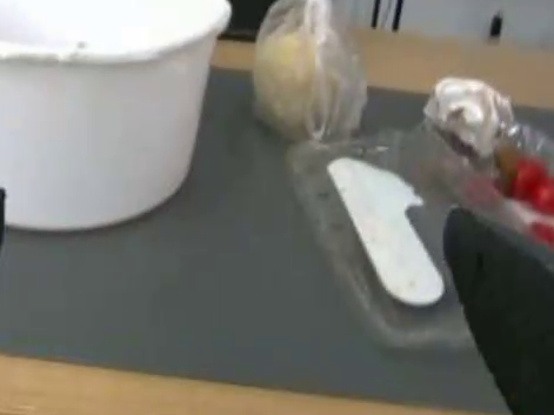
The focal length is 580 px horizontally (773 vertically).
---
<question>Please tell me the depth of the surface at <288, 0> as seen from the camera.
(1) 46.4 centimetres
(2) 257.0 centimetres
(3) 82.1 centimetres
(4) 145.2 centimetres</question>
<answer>1</answer>
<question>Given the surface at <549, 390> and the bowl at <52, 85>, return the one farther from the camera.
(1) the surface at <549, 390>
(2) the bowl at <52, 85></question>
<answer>2</answer>
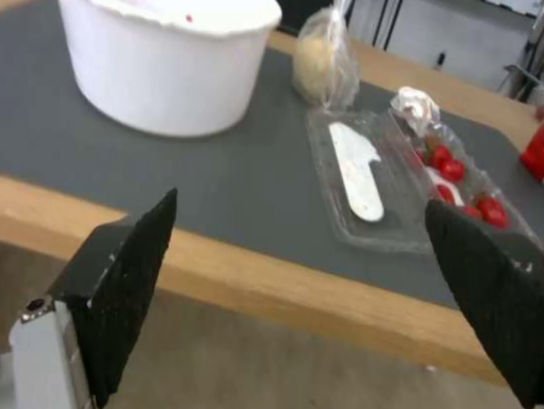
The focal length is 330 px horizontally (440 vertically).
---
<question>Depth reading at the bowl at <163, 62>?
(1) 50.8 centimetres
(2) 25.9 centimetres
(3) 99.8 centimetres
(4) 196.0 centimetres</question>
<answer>2</answer>
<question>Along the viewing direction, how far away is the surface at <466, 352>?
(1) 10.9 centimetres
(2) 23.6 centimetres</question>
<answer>2</answer>
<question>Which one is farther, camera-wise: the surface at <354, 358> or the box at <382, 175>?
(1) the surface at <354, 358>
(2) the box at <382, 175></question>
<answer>1</answer>
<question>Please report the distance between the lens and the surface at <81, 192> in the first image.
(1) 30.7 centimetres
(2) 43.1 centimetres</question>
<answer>1</answer>
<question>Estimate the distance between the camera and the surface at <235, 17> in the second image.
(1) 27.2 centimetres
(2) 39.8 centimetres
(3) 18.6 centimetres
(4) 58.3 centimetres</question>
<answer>2</answer>
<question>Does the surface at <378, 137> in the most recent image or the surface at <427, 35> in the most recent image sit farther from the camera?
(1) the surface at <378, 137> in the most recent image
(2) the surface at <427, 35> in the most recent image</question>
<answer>2</answer>
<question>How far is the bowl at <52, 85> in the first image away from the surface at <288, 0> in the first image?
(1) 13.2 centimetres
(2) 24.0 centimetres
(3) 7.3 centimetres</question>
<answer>2</answer>
